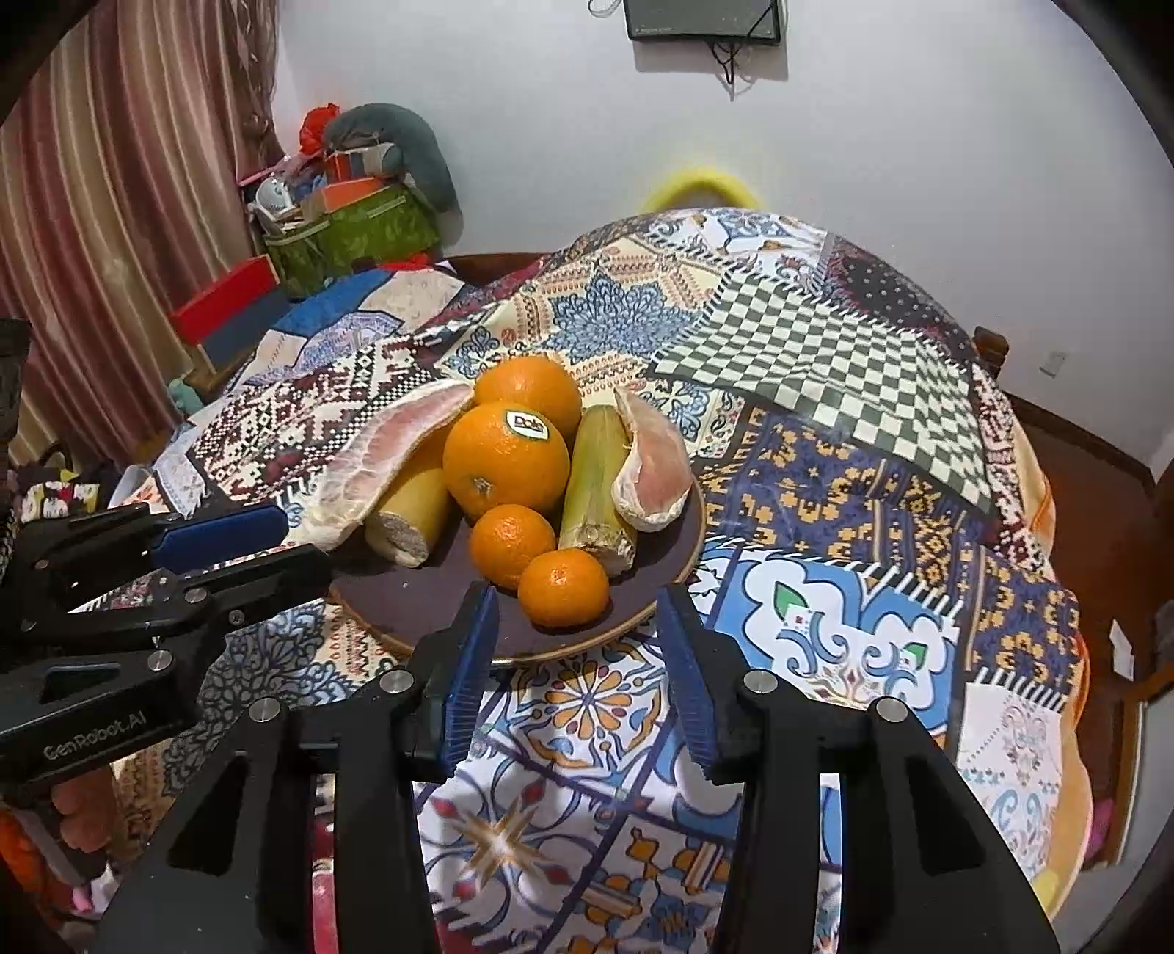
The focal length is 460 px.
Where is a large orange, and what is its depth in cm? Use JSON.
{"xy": [503, 452], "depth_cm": 19.6}
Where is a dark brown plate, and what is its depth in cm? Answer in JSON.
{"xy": [401, 604], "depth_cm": 18.7}
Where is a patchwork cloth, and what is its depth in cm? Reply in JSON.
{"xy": [580, 833], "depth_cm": 12.3}
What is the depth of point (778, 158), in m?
0.901
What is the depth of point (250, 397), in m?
0.361
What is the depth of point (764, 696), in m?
0.072
